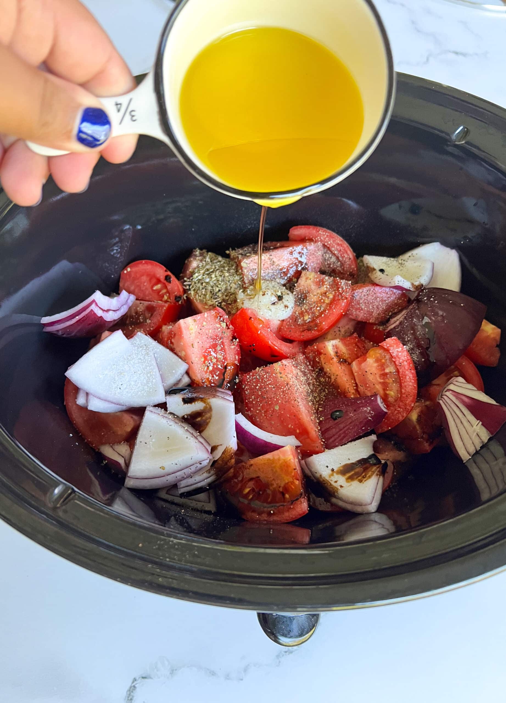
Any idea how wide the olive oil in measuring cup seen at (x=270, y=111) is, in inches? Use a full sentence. The physical width of the olive oil in measuring cup seen at (x=270, y=111) comes out to 3.1 inches.
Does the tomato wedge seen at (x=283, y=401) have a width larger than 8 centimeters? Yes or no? No.
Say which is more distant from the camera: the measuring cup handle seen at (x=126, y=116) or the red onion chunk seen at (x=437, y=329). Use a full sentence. Comparing how far the measuring cup handle seen at (x=126, y=116) and the red onion chunk seen at (x=437, y=329) are from the camera, the farther is the red onion chunk.
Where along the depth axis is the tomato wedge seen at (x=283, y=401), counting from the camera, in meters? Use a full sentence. From the lens, the tomato wedge seen at (x=283, y=401) is about 0.346 meters away.
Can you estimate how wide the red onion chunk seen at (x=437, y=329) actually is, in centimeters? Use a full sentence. The estimated width of the red onion chunk seen at (x=437, y=329) is 4.4 centimeters.
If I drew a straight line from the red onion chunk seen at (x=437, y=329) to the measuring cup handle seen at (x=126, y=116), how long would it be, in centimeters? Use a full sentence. The actual distance between the red onion chunk seen at (x=437, y=329) and the measuring cup handle seen at (x=126, y=116) is close to 18.6 centimeters.
